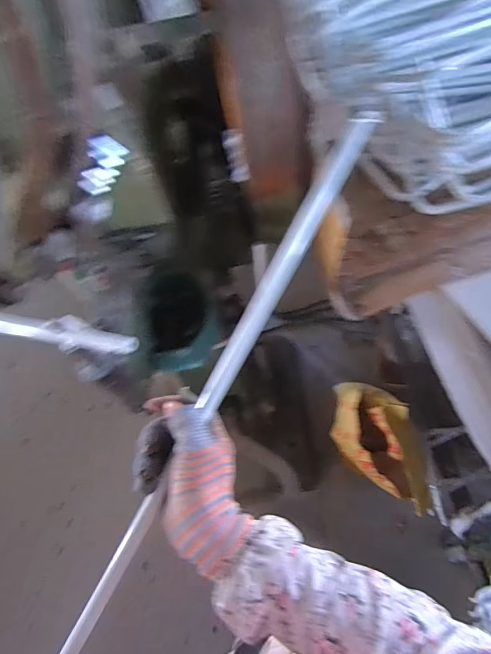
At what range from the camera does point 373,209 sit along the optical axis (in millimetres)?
779

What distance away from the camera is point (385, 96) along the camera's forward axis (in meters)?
0.746

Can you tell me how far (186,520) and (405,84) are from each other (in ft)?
2.541

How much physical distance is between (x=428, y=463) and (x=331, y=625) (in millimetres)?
850

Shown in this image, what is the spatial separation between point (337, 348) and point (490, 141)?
0.829 meters

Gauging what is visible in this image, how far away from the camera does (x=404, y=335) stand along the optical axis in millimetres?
1204

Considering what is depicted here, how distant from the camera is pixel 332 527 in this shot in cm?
106.4

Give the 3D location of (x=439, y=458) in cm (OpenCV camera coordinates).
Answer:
(49.9, 34.0, 97.3)

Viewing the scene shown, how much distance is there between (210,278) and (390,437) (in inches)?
21.93

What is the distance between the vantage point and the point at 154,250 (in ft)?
2.084

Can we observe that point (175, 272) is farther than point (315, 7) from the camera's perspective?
No

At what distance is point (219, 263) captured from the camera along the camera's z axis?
83.3 cm

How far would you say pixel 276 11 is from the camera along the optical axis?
0.510 m

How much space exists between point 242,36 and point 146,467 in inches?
18.08

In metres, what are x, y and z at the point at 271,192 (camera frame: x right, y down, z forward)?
(0.042, -0.186, 0.625)

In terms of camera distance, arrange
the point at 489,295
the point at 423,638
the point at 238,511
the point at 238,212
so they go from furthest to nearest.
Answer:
the point at 238,212 → the point at 489,295 → the point at 238,511 → the point at 423,638

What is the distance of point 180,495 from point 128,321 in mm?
300

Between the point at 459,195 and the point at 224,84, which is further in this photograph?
the point at 459,195

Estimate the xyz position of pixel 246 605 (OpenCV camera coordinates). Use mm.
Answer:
(0, 194, 265)

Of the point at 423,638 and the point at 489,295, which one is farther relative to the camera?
the point at 489,295

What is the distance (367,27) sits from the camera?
2.631 ft

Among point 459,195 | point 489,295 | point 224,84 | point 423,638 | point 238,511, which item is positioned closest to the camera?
point 423,638

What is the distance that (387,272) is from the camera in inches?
27.95
